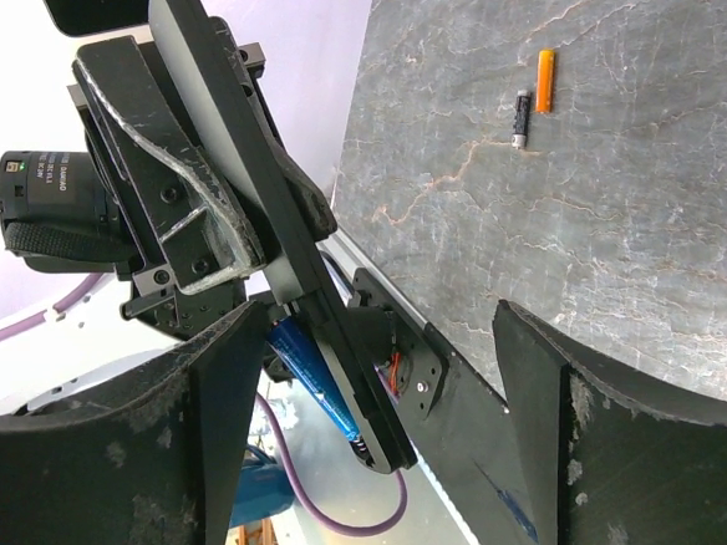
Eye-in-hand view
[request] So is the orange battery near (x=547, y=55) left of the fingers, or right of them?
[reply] right
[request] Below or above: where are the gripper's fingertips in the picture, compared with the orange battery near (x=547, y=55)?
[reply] below
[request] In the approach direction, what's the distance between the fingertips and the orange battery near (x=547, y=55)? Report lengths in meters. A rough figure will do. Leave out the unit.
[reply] 0.24
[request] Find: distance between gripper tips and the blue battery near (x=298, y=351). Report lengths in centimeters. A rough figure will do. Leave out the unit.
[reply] 3
